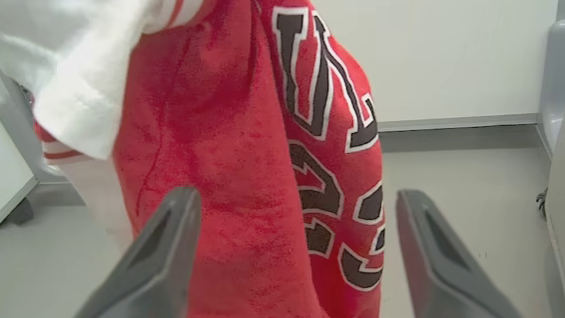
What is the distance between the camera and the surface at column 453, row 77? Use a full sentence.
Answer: The range from the camera to the surface at column 453, row 77 is 810 mm.
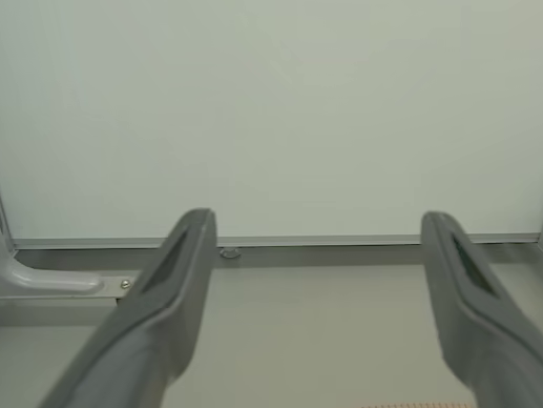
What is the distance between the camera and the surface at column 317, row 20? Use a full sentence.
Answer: The range from the camera to the surface at column 317, row 20 is 730 mm.
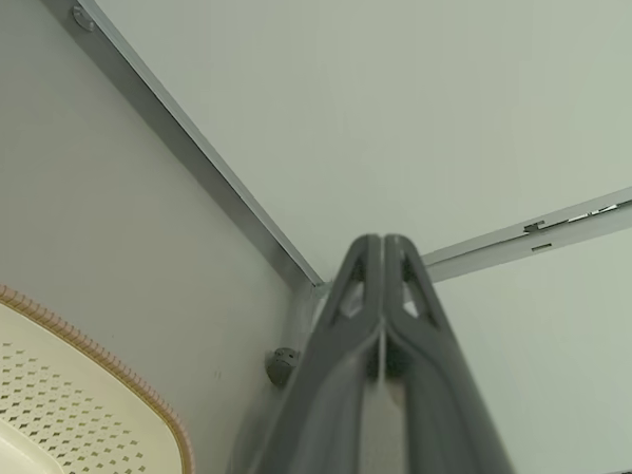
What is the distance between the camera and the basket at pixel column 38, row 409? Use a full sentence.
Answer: The range from the camera to the basket at pixel column 38, row 409 is 499 mm.
